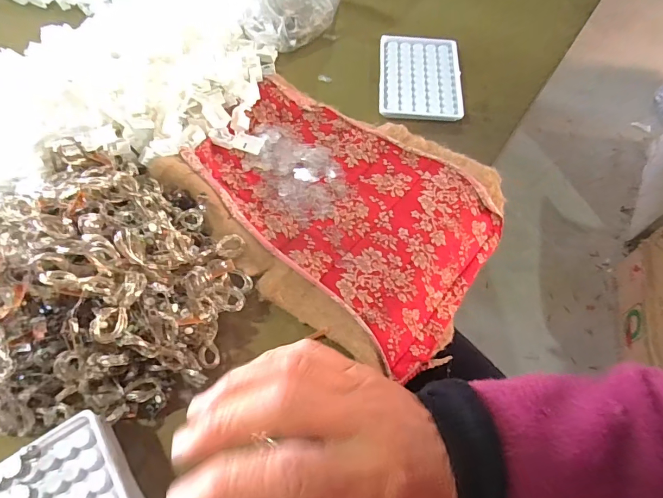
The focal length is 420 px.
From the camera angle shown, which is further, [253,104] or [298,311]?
[253,104]

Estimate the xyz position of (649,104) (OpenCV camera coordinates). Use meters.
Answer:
(1.148, -0.520, 1.467)

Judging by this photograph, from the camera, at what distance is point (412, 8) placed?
23.47 inches

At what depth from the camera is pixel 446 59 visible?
1.695ft

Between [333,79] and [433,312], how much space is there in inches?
12.22

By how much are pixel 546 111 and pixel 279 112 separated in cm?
130.6

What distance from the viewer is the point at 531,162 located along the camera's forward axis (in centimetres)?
145.6

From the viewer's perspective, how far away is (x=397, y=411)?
0.701 feet

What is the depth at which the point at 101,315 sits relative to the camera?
310 mm

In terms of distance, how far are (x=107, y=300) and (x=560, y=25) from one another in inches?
25.60

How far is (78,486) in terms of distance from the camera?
0.280 metres

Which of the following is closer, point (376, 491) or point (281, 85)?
point (376, 491)

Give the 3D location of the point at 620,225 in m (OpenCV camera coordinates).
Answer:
(0.881, -0.070, 1.241)

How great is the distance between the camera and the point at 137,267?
0.328 metres

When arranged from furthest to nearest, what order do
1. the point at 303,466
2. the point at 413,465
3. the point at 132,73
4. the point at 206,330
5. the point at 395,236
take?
1. the point at 132,73
2. the point at 395,236
3. the point at 206,330
4. the point at 413,465
5. the point at 303,466

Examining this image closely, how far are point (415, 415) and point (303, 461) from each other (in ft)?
0.238

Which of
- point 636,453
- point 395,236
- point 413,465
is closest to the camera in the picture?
point 413,465

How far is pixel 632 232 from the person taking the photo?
1.168m

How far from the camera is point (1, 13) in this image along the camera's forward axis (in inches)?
22.42

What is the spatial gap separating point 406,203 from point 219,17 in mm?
324

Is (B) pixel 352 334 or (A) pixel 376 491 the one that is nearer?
(A) pixel 376 491

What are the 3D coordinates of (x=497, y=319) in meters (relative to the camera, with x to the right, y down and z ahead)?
(0.466, 0.197, 1.159)

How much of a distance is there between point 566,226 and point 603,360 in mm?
411
